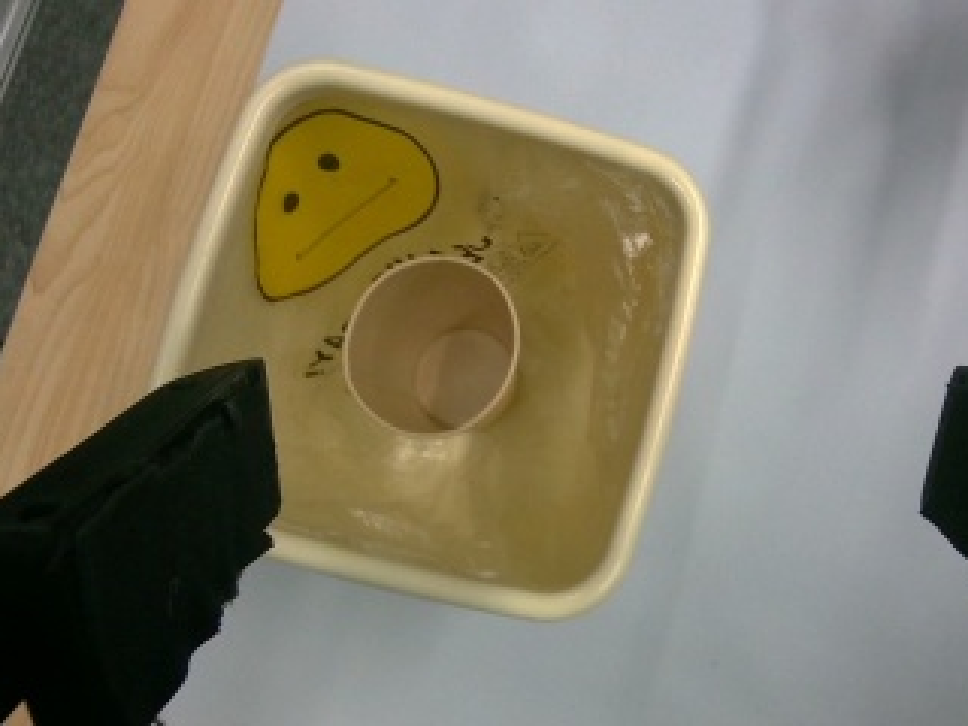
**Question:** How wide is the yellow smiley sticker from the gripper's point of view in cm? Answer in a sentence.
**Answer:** That'd be about 6.6 centimetres.

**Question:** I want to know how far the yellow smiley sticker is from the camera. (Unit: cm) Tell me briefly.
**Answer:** 24.6 centimetres.

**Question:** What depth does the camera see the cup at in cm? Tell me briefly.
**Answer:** Estimated at 33.0 centimetres.

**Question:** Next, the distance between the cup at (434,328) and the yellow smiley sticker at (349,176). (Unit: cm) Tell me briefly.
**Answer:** Somewhere around 10.0 centimetres.

